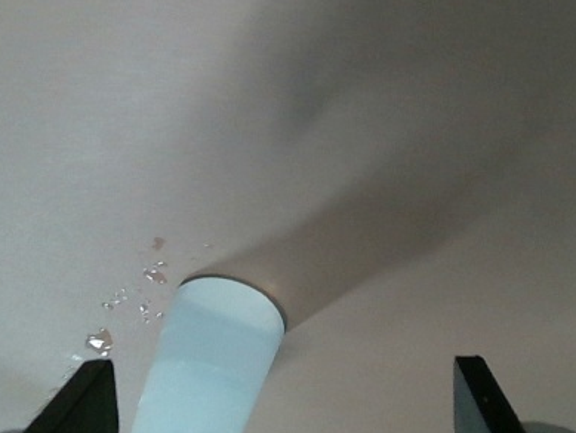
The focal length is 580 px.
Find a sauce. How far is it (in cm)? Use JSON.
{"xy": [203, 384], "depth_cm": 27.7}
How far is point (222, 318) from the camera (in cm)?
30.1
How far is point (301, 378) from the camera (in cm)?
38.8
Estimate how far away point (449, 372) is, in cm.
35.3
